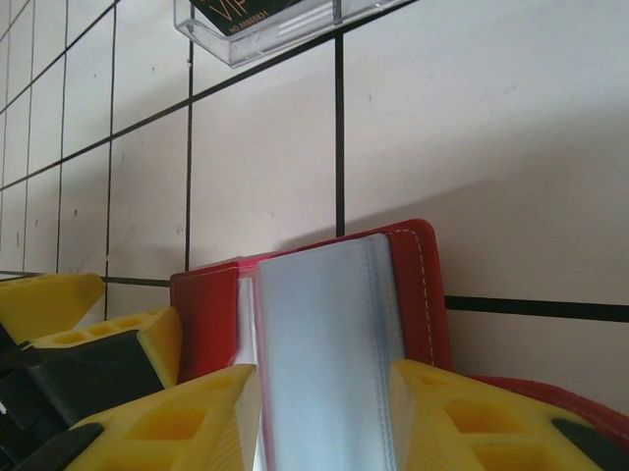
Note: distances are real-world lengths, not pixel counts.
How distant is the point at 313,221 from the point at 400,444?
0.288ft

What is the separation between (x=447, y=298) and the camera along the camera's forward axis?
116mm

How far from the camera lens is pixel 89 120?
0.985 feet

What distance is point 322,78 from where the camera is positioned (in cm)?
15.1

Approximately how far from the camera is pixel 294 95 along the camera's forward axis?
16.1 centimetres

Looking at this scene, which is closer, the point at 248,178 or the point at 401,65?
the point at 401,65

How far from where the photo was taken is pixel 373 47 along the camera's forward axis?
13.7 cm

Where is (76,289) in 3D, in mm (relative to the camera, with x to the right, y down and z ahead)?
(-152, 32, 246)

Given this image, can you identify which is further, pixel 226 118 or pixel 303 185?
pixel 226 118

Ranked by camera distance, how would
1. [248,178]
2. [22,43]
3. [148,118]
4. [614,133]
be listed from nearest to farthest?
[614,133]
[248,178]
[148,118]
[22,43]

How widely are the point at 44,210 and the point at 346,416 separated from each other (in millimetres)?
364

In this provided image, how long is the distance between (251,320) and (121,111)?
0.643 ft

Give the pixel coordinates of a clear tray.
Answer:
(246, 44)

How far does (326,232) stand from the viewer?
0.482ft

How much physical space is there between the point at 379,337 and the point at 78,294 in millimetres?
216

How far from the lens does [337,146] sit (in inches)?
5.72

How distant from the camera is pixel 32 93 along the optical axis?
15.82 inches

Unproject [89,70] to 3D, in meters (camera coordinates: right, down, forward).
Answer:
(-0.178, -0.135, 0.305)
